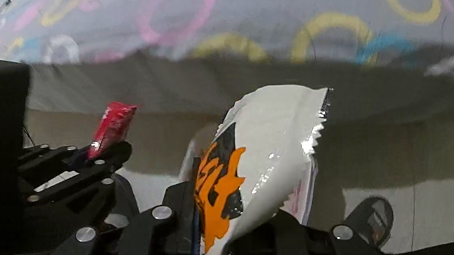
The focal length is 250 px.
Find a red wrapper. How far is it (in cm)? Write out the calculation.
Position in the image: (119, 114)
Opposite edges: (98, 126), (125, 138)
Size in pixels = √((125 - 98)² + (138 - 126)²) = 30 px
Real size ≈ 2.5 cm
Distance = focal length × real size / size in pixels = 250 × 2.5 / 30 = 20.8 cm
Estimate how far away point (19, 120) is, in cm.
8.0
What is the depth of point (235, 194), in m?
0.068
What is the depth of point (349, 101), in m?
0.333
